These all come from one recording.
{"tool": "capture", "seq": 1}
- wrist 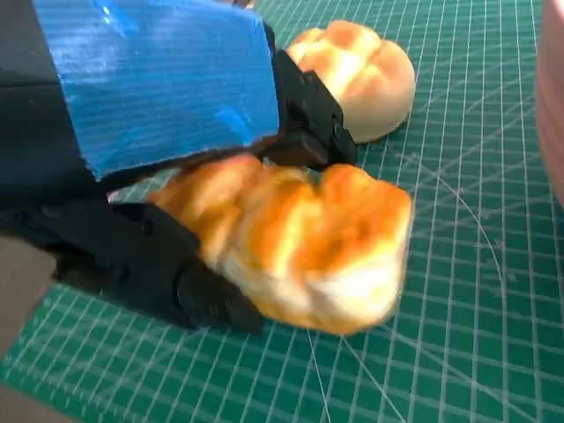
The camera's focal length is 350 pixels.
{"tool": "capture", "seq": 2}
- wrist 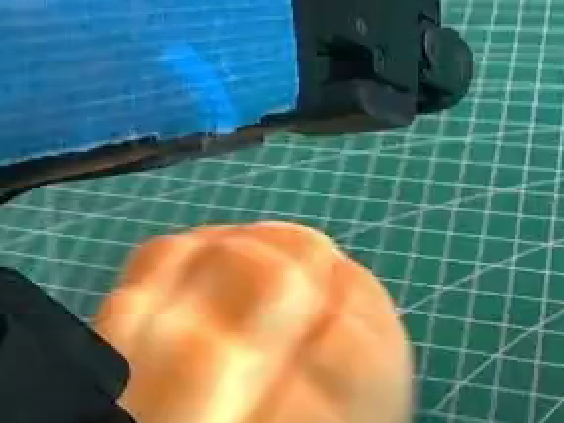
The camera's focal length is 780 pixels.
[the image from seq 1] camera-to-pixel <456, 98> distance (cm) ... 20.0
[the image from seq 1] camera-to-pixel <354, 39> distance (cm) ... 17.0
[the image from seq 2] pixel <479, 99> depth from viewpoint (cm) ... 26.3
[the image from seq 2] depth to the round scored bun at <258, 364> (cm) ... 15.9
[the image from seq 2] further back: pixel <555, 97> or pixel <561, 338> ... pixel <555, 97>
